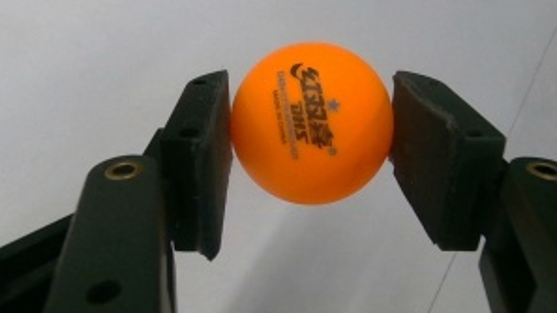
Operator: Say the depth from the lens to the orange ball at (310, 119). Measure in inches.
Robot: That's 3.6 in.
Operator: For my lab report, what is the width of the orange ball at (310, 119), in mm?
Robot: Maybe 40 mm.
